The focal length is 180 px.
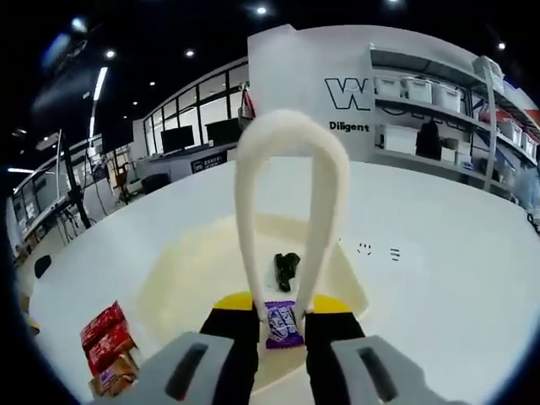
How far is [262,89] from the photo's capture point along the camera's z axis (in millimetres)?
2519

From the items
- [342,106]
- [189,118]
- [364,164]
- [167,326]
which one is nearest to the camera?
[167,326]

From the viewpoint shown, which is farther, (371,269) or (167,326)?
(371,269)

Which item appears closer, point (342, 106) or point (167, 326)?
point (167, 326)

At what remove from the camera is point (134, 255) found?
8.63 inches

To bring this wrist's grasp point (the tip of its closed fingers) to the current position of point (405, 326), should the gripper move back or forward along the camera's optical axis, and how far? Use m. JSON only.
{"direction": "back", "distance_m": 0.021}

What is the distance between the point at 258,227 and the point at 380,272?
174 mm

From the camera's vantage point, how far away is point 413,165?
1.80 metres

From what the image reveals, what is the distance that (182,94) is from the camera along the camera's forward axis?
3.61 metres

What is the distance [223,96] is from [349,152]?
3118 millimetres

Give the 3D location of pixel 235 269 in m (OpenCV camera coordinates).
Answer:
(-0.051, 0.067, 0.194)

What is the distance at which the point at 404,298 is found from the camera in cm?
13.7

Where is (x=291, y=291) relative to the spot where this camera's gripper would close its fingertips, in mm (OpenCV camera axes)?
(0, 24, 37)

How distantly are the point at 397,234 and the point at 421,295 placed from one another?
0.408ft

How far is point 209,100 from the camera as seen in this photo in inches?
139.05

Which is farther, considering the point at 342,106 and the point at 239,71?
the point at 239,71

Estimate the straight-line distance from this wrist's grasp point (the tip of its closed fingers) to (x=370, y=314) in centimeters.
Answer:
8.5

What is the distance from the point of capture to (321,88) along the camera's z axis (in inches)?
91.32

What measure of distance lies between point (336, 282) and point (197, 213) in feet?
0.99

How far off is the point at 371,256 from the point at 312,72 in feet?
10.18

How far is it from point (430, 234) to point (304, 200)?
0.27 m

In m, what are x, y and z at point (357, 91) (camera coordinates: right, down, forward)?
(1.233, -1.923, 2.163)

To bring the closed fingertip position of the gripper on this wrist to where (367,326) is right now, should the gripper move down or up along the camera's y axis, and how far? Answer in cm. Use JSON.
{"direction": "down", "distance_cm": 4.7}

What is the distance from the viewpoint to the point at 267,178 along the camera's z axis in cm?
54.4

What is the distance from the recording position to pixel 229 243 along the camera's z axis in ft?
0.75

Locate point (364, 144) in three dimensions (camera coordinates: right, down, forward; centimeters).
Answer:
(138.4, -110.6, 254.8)

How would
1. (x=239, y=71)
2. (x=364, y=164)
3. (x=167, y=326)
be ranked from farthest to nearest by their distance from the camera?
(x=239, y=71) → (x=364, y=164) → (x=167, y=326)
